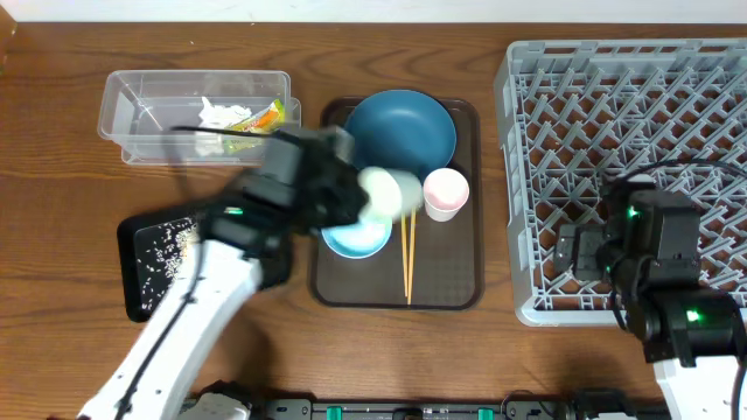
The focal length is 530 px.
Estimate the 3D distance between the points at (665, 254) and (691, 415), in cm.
14.2
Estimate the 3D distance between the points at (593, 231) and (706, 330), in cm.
19.0
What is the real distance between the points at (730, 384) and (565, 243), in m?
0.246
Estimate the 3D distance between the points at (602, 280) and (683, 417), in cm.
21.0
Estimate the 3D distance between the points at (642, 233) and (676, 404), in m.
0.157
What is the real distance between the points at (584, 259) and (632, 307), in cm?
14.5
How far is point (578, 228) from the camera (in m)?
0.646
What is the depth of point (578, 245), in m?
0.636
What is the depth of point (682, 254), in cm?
50.3
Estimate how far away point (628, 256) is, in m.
0.580
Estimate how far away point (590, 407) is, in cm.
67.8
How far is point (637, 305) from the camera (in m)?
0.491
